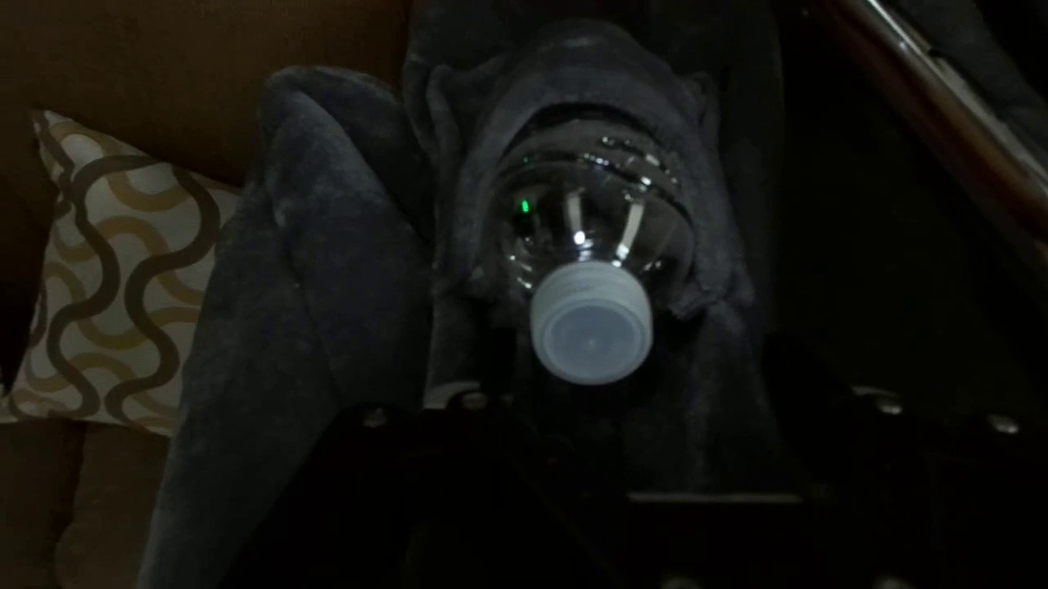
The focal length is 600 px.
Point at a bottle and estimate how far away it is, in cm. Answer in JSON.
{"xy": [594, 240], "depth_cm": 15.4}
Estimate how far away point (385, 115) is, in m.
0.284
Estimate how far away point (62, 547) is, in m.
0.930
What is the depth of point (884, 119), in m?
0.226
